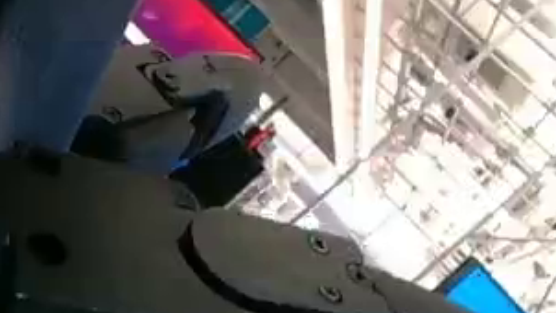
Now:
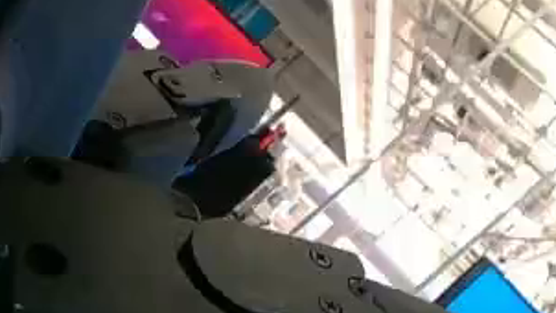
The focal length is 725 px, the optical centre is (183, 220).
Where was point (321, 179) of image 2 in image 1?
[309, 179]
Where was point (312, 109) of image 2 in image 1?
[300, 110]
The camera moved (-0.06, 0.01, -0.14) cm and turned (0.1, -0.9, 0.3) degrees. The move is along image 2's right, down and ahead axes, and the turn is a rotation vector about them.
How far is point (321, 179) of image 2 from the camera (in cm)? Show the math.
Match in image 1: (309, 179)
Lens distortion: small
Without the rotation = (309, 179) rotated by (-0.1, 0.9, -0.3) degrees = (321, 179)
Shift in x = 321 - 321 = 0 px, too small to triangulate
Depth by eye: about 455.9 cm
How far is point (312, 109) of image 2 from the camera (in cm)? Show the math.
Match in image 1: (300, 110)
Lens distortion: small
Without the rotation = (300, 110) rotated by (-0.1, 0.9, -0.3) degrees = (311, 110)
Shift in x = 311 - 312 = -1 px, too small to triangulate
Depth by eye: about 454.1 cm
